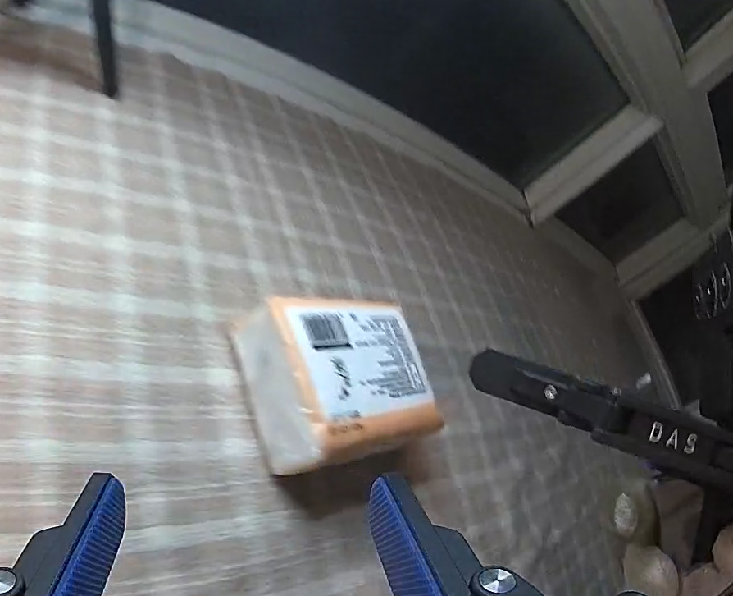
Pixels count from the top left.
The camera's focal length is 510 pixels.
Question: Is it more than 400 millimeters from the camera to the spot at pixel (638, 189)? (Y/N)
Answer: Y

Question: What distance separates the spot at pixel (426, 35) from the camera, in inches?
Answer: Its depth is about 22.1 inches.

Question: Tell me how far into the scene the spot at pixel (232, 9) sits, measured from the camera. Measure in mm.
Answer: Its depth is about 450 millimeters.

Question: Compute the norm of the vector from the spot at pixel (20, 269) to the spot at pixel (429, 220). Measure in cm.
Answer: Roughly 44.0 centimeters.

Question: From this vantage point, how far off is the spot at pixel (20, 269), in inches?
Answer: That's 8.1 inches.

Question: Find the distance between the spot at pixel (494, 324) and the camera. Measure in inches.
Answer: Depth: 21.4 inches.

